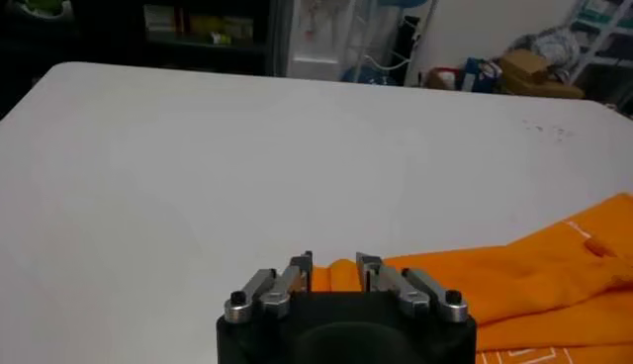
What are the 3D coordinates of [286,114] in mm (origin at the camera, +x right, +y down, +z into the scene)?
(-52, -111, 509)

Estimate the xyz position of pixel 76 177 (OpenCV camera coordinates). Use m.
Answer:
(-0.253, -0.008, 0.334)

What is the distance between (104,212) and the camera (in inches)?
12.13

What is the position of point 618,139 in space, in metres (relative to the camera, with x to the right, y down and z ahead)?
(0.623, -0.094, 0.670)

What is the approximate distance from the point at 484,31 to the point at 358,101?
2.136 metres

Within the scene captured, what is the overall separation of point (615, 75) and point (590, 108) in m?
2.269

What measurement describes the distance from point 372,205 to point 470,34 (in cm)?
230.9

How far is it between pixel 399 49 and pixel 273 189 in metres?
1.914

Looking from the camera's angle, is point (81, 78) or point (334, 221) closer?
point (334, 221)

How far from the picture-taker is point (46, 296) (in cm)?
24.1

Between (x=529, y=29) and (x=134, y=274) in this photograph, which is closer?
(x=134, y=274)

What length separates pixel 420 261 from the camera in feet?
1.012

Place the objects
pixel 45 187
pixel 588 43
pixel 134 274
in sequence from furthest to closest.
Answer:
pixel 588 43 > pixel 45 187 > pixel 134 274

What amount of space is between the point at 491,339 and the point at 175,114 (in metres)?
0.452

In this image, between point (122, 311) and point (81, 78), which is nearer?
point (122, 311)

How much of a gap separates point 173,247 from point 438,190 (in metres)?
0.322

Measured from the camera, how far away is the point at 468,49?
2275 millimetres

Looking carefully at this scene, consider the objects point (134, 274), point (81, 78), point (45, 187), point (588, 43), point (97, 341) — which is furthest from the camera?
point (588, 43)

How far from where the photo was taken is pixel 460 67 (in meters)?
2.357

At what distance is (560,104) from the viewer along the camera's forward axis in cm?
77.7

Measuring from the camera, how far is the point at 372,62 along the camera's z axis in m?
2.126

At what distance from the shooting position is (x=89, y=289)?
0.822 ft

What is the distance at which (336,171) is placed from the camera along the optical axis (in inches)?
16.48
